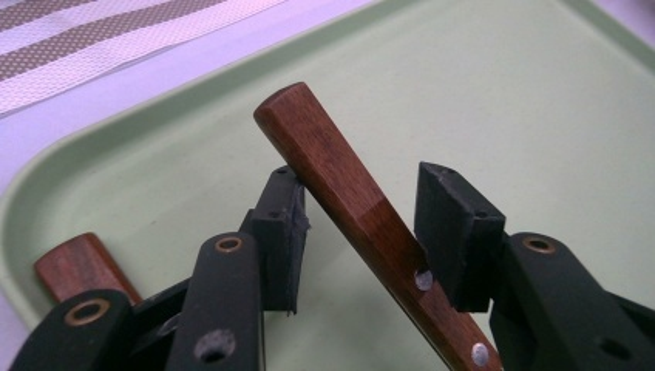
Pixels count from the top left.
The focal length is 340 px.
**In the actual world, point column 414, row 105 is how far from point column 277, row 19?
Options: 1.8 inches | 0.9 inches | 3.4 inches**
3.4 inches

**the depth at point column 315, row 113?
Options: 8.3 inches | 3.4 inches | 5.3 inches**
3.4 inches

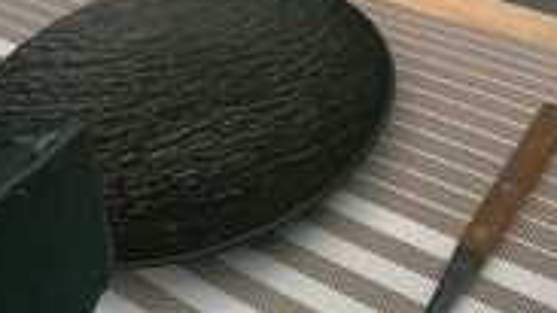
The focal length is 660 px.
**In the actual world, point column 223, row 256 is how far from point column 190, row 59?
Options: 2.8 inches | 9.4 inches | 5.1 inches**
5.1 inches

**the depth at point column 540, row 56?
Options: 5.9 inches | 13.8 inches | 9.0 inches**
13.8 inches

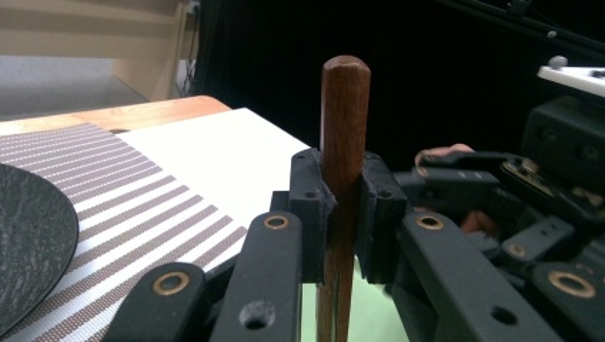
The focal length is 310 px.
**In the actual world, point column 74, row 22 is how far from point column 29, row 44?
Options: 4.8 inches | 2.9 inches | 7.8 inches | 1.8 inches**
7.8 inches

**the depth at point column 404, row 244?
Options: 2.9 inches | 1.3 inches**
2.9 inches

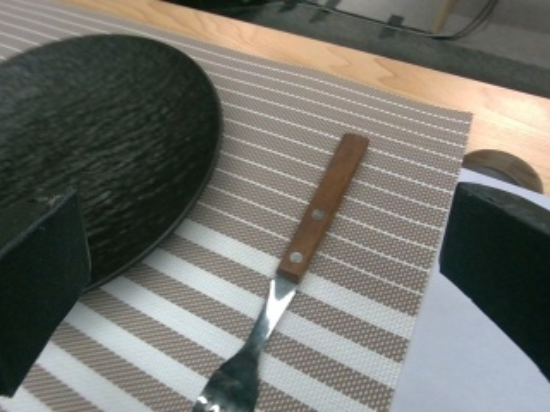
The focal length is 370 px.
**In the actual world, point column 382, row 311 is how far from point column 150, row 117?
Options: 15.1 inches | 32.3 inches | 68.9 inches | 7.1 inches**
7.1 inches

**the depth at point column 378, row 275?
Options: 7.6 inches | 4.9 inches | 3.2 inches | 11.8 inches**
7.6 inches

